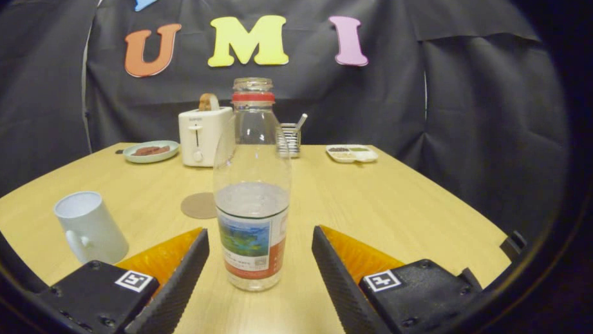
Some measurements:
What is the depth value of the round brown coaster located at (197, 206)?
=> approximately 33.0 centimeters
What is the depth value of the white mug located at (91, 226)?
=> approximately 14.1 centimeters
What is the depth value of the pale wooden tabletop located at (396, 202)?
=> approximately 38.9 centimeters
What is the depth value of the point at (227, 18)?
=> approximately 67.5 centimeters
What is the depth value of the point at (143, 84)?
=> approximately 71.2 centimeters
